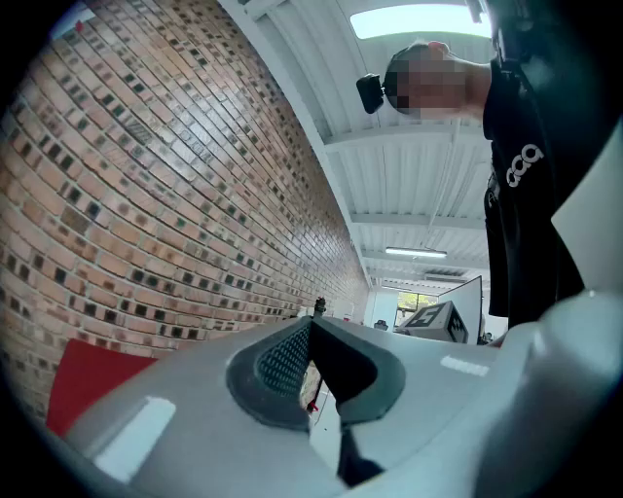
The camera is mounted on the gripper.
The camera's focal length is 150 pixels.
Prompt: Which of the two, the point at (190, 147) or the point at (361, 188), is further from the camera?
Response: point at (361, 188)

Prompt: Estimate how far from the lens the point at (428, 238) is. Report lengths in feet. Number only.
Response: 8.3

Prompt: What's the camera depth reading for the point at (412, 211)? Report lengths in feet. Number only.
Response: 6.9

Prompt: How far is the point at (214, 161) from where the picture was taken? Report lengths in feet. Number only.
Response: 1.8

